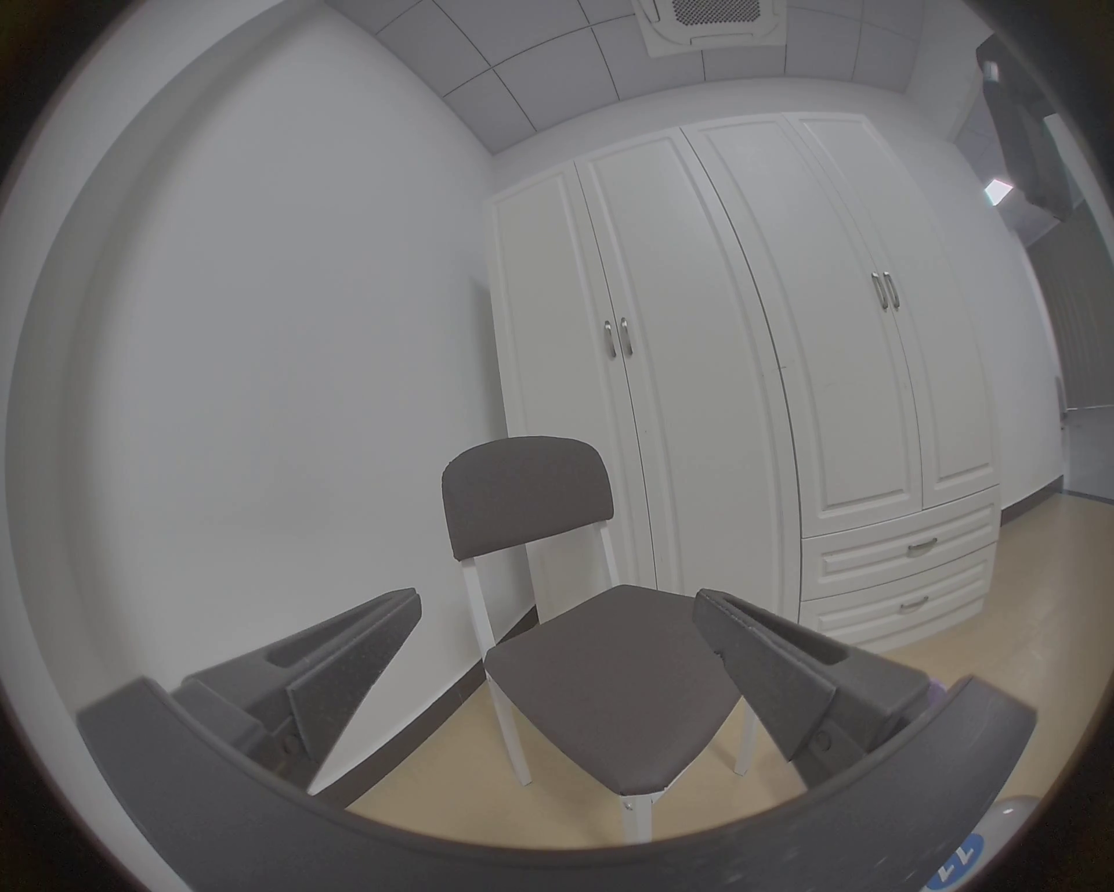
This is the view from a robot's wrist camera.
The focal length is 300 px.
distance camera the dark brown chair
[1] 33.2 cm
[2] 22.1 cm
1
